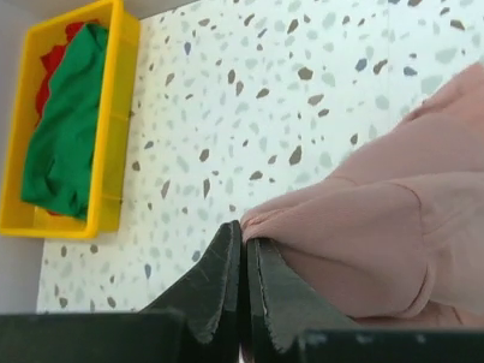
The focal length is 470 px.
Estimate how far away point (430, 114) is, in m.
0.441
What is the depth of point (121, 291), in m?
0.688
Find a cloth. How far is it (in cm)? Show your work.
Pixel: (61, 147)
Endpoints: (53, 210), (72, 40)
Apparent size = √((72 − 53)² + (210 − 40)²) = 171 px
True size ≈ 27.1 cm
Depth = focal length × true size ÷ apparent size = 470 × 27.1 ÷ 171 = 74.5 cm
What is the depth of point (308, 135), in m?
0.562
